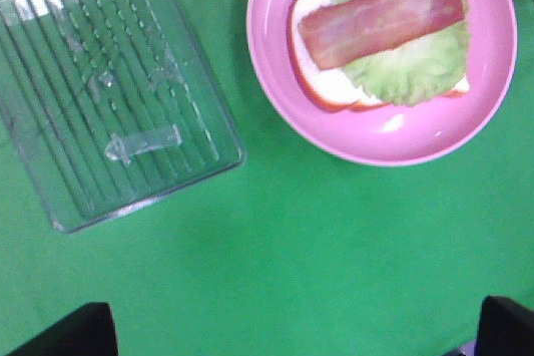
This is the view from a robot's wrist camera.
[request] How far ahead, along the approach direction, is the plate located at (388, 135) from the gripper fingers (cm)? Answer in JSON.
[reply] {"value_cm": 28.8}
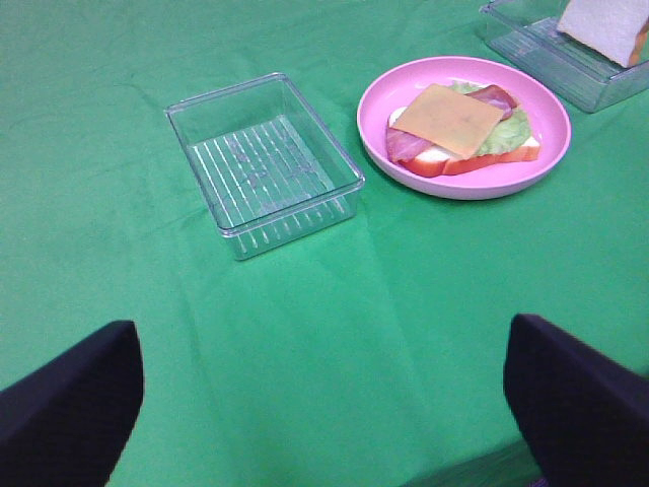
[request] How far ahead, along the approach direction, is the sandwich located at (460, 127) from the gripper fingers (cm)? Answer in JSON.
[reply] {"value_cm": 39.7}
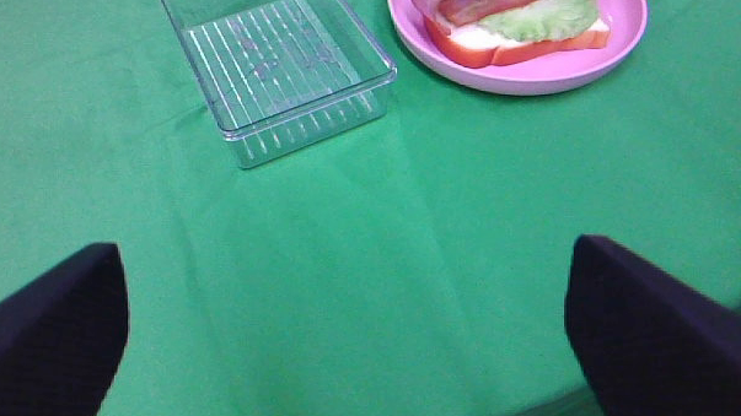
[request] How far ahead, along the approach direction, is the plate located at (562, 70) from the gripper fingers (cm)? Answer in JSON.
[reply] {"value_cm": 36.3}
